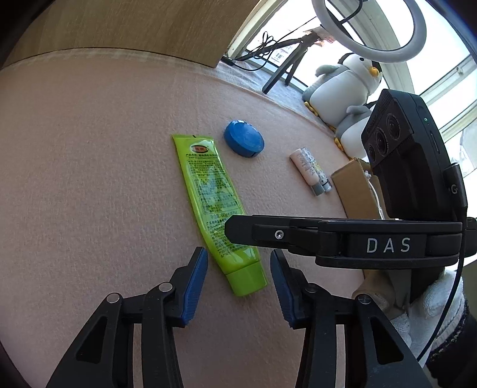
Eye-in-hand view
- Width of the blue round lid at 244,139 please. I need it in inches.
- ~1.9 inches.
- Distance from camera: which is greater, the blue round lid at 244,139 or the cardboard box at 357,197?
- The cardboard box.
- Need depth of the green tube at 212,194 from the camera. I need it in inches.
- ~5.8 inches.
